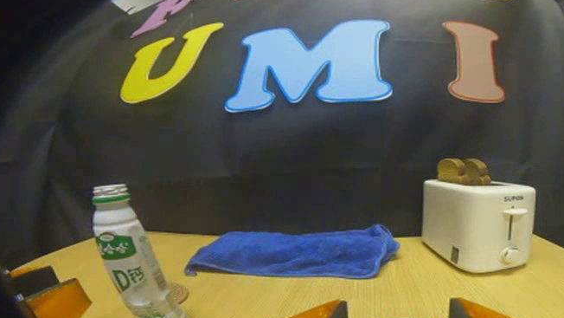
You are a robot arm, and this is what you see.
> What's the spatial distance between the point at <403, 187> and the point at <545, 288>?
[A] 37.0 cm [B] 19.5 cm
[A] 37.0 cm
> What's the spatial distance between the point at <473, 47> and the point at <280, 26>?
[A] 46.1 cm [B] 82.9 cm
[A] 46.1 cm
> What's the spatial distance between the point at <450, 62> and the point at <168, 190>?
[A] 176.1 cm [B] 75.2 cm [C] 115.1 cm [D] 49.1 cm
[B] 75.2 cm
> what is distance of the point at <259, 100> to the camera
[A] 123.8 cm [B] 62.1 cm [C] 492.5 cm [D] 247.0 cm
[B] 62.1 cm
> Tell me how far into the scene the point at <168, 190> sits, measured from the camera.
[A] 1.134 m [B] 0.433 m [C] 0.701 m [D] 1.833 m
[C] 0.701 m
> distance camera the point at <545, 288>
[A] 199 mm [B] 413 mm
[A] 199 mm
